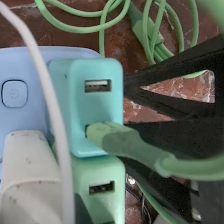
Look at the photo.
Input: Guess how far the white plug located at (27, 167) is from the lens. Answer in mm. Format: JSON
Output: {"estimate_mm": 91}
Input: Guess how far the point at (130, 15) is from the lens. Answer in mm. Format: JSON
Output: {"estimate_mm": 185}
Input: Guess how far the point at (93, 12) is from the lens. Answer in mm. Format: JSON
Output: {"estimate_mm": 174}
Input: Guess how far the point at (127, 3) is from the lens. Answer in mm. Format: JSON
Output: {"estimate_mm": 172}
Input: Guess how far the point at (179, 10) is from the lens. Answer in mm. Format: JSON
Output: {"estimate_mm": 210}
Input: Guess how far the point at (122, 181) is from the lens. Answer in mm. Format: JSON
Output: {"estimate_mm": 118}
